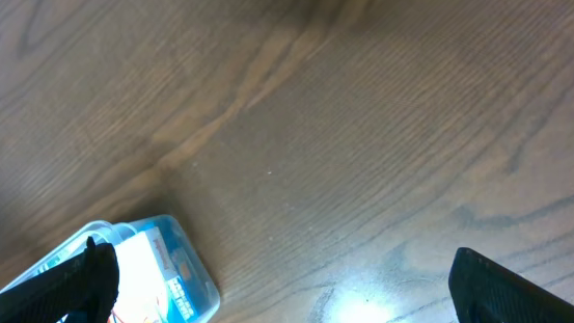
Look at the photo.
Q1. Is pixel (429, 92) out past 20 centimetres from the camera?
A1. yes

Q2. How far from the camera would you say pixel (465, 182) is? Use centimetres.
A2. 27.7 centimetres

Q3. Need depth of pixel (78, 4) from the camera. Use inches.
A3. 14.7 inches

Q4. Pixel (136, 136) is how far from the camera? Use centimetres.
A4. 36.0 centimetres

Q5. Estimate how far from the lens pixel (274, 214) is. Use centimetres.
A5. 32.2 centimetres

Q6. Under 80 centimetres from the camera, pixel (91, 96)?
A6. yes

